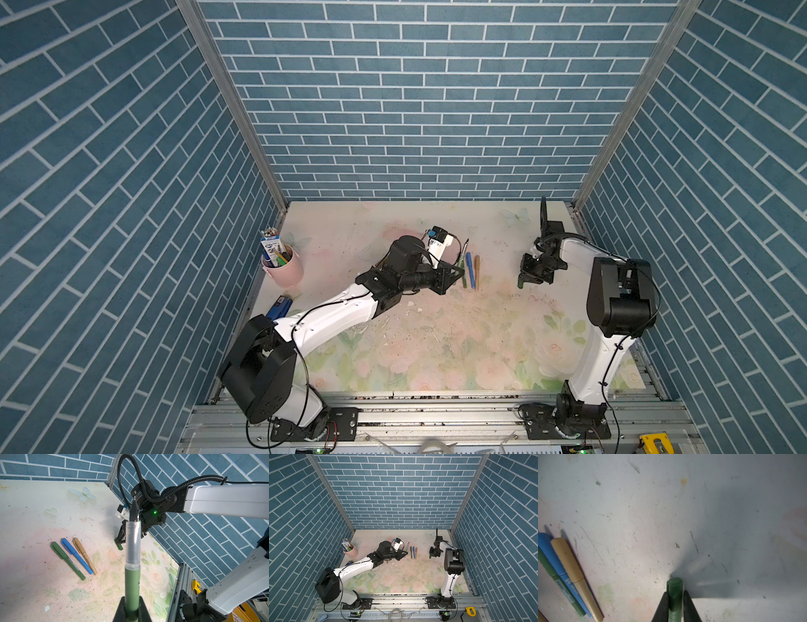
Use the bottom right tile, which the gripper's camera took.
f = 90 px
Input: Gripper needs to face the dark green pen cap located at <674, 588>. What's the shift across and up/down, in metres? Format: JSON Use signs: + is right and up.
Output: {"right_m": 0.000, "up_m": 0.015}
